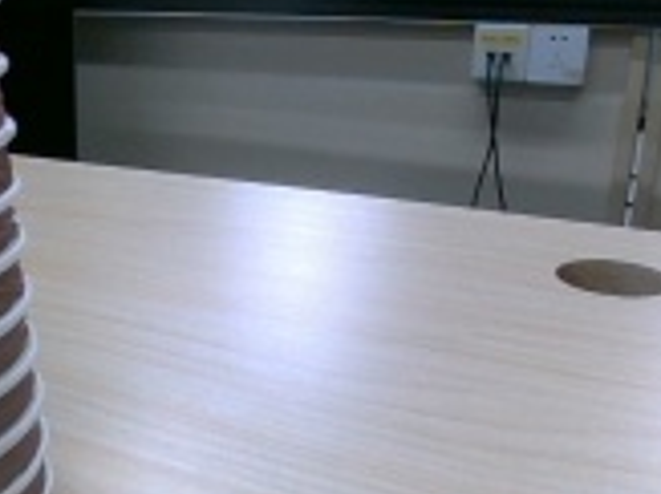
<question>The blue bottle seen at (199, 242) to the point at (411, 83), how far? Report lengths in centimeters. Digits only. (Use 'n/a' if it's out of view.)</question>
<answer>n/a</answer>
<question>Locate a wall socket with one point. (Use 'n/a' if it's out of view.)</question>
<answer>(529, 46)</answer>
<question>What's the depth of the point at (618, 83) in this frame? Report lengths in centimeters. Digits only.</question>
<answer>140.8</answer>
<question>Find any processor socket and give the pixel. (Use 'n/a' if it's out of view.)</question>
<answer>n/a</answer>
